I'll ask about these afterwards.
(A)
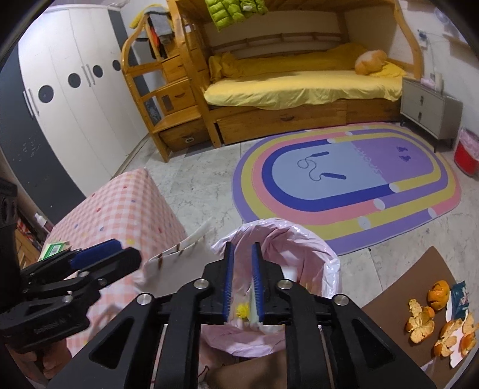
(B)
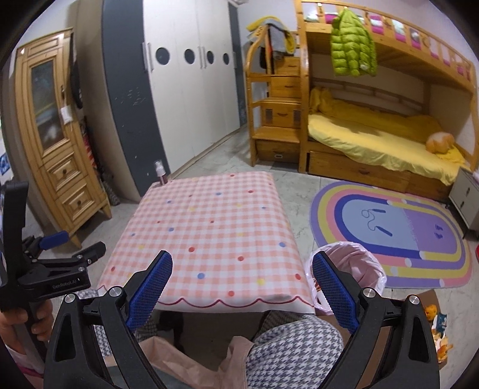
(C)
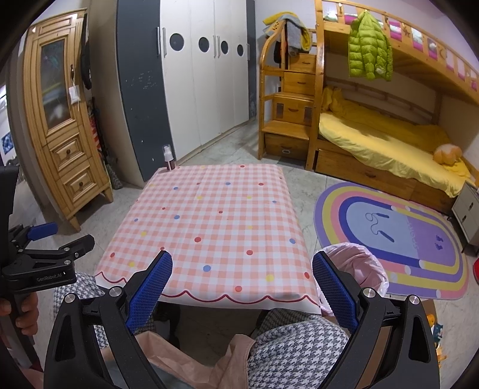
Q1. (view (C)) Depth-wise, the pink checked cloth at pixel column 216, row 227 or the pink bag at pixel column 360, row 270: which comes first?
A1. the pink checked cloth

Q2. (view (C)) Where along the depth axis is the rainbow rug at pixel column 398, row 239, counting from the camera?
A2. ~83 cm

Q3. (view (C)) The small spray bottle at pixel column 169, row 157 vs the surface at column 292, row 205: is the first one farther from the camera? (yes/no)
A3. yes

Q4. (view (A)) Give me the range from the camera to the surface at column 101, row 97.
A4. ~120 cm

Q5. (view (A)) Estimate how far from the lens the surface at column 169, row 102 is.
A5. ~132 cm

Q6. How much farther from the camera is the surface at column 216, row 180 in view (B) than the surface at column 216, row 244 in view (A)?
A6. 27 cm

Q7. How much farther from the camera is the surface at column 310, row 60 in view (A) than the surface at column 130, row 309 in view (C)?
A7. 148 cm

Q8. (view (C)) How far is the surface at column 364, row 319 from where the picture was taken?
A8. ~5 cm

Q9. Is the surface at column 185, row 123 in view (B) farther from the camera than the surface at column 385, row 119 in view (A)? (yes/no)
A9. yes

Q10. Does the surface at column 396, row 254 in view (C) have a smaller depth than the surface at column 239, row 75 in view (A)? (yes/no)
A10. yes

